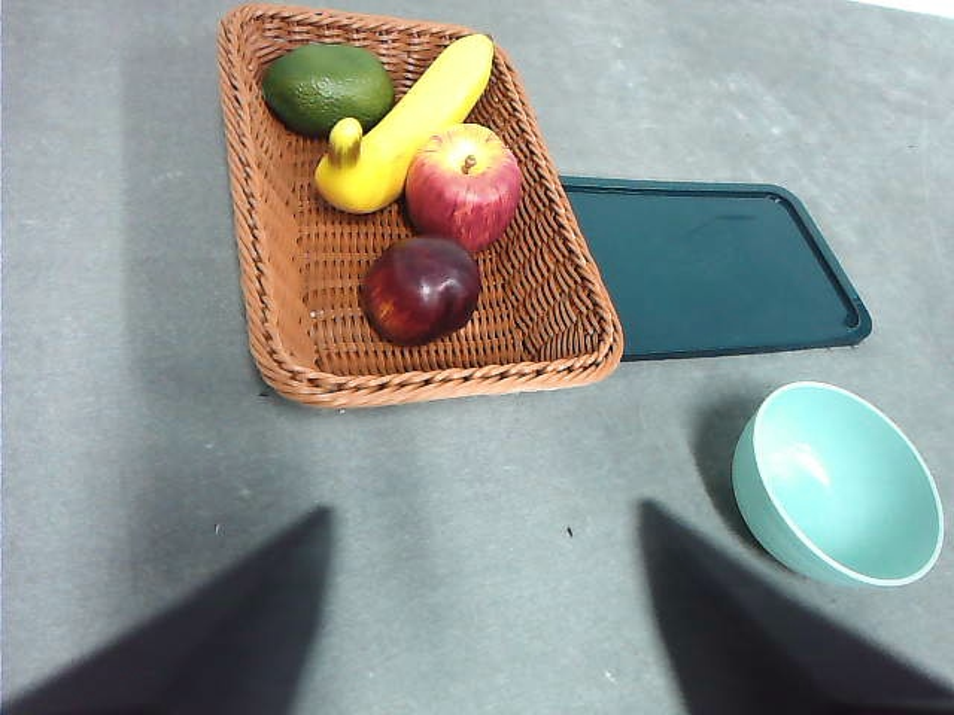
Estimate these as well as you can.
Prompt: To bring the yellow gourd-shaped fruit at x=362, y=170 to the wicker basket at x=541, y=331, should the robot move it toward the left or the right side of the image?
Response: Right

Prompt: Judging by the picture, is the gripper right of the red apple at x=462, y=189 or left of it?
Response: Right

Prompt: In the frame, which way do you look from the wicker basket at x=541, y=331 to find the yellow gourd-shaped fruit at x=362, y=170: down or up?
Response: Up

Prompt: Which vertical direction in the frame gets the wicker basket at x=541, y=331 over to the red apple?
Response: Up

